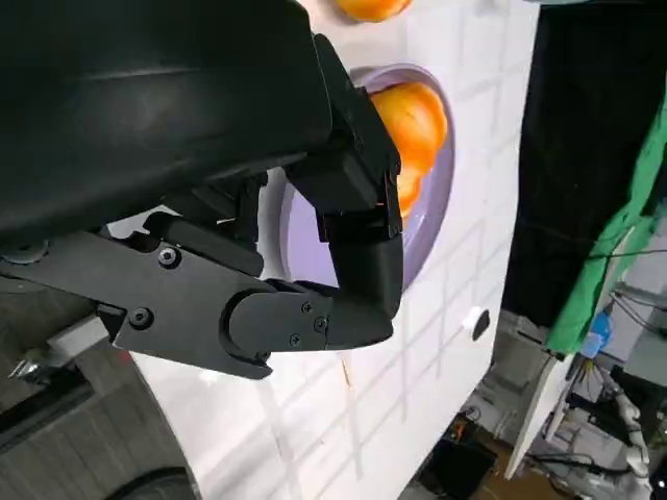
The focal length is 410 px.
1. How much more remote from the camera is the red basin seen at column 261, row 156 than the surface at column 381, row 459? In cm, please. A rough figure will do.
The camera can't see the red basin from here.
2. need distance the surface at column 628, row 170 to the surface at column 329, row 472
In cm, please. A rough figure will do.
79 centimeters
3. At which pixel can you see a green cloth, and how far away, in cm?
column 588, row 294, 98 centimeters
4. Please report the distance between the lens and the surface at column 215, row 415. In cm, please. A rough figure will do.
29 centimeters
